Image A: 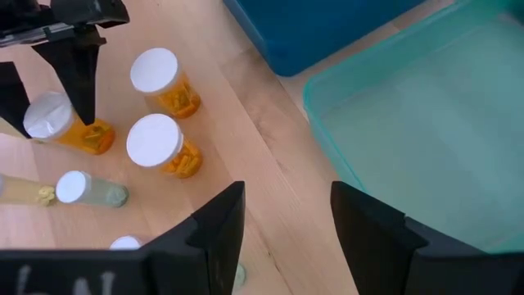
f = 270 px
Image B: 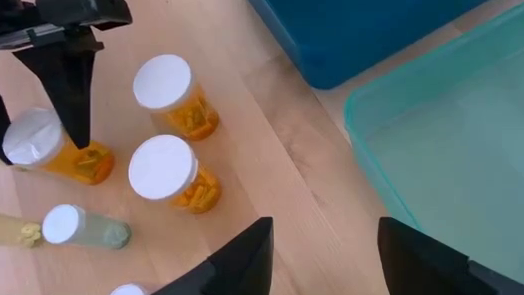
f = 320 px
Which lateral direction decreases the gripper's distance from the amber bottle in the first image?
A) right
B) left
B)
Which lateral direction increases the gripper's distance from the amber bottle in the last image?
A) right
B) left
A)
